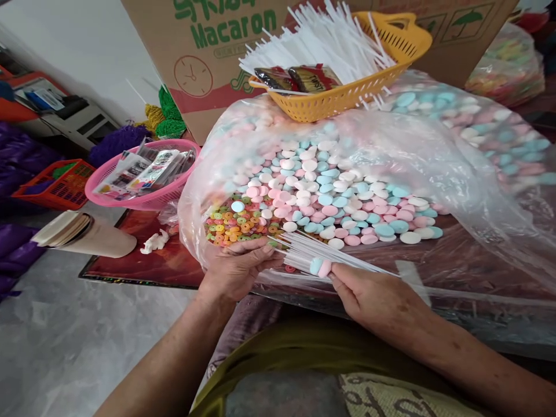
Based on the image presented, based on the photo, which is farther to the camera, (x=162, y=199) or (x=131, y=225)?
(x=131, y=225)

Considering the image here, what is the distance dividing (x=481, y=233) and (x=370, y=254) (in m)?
0.133

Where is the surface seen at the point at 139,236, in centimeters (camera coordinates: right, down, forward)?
(-33.9, 9.1, 39.7)

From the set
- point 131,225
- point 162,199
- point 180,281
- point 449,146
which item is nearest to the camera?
point 449,146

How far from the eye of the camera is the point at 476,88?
0.454 metres

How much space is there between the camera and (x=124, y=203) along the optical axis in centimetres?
34.8

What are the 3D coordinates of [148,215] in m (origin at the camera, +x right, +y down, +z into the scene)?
(-0.349, 0.026, 0.441)

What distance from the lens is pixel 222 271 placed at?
0.216m

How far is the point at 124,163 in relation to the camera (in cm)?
38.0

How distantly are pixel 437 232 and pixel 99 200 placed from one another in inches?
25.43

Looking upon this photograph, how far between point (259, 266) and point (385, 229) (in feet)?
0.742

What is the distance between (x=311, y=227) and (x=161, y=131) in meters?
1.808

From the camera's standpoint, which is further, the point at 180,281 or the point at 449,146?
the point at 180,281

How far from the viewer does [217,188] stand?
33.9cm

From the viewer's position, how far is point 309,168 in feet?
1.105

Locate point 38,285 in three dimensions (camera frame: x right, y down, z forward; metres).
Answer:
(-1.869, 0.798, 1.153)

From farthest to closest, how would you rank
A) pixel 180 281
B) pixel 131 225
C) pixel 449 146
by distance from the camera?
pixel 131 225 → pixel 180 281 → pixel 449 146

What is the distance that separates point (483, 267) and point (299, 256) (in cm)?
23.7

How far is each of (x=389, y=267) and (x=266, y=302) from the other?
23.5 centimetres

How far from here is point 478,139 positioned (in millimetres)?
356

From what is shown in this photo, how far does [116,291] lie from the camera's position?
978 mm

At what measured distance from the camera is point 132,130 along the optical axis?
5.078 ft
